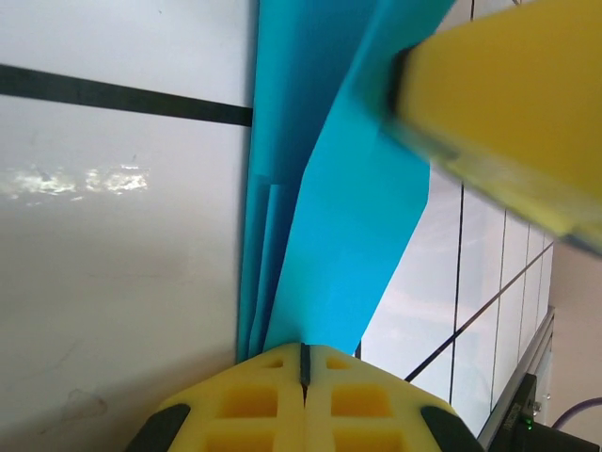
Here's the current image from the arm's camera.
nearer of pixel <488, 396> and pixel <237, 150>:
Pixel <237, 150>.
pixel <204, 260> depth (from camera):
8cm.
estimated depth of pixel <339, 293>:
10cm.
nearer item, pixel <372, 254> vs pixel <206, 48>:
Pixel <206, 48>.
